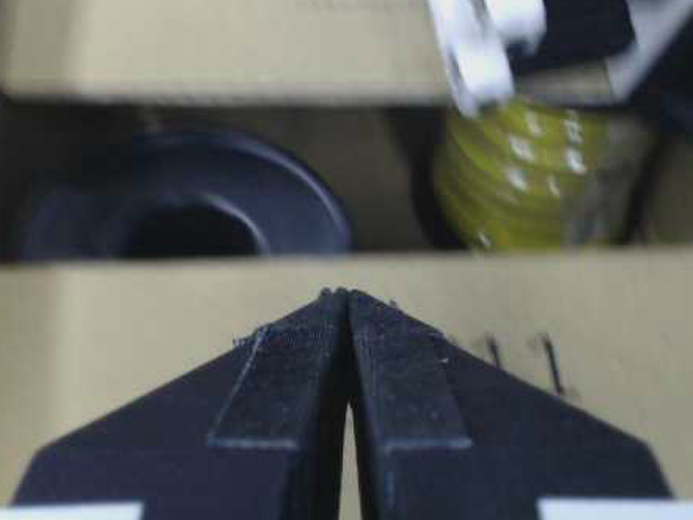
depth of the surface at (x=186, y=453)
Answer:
roughly 3.8 inches
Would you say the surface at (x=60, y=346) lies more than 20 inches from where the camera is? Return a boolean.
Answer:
false
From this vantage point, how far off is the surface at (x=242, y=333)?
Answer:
roughly 7.6 inches
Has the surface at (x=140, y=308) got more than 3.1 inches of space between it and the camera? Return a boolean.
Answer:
true
